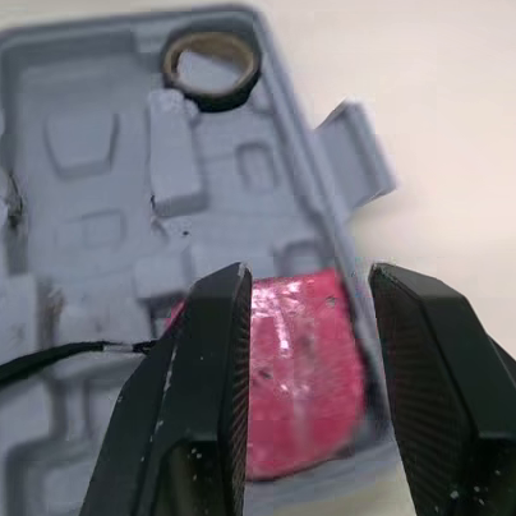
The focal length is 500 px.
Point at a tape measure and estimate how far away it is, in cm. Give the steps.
Location: (299, 364)
Edges: (304, 469), (310, 274)
Apparent span = sqrt((310 - 304)^2 + (469 - 274)^2) = 195 px
Real span: about 5.8 cm
Depth = focal length * real span / apparent span = 500 * 5.8 / 195 = 14.9 cm
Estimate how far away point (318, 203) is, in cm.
17.9
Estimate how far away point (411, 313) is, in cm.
7.5
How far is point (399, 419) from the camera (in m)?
0.084
